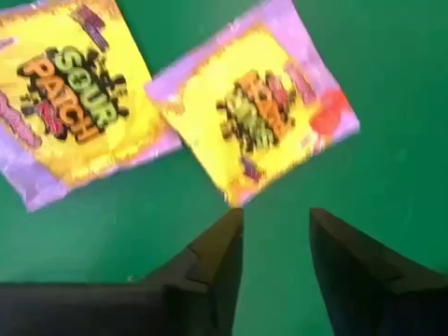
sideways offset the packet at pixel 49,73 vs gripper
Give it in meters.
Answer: left by 0.097 meters
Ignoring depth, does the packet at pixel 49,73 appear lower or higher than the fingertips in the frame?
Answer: higher
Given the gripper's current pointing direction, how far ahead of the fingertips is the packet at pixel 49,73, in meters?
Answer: ~0.039 meters
